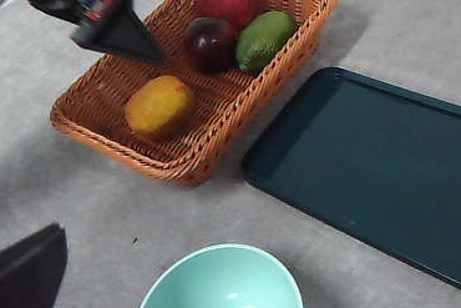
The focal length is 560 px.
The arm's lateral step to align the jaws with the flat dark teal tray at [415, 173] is 4.9 in right.
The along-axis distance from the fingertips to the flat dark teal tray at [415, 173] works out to 13.0 in.
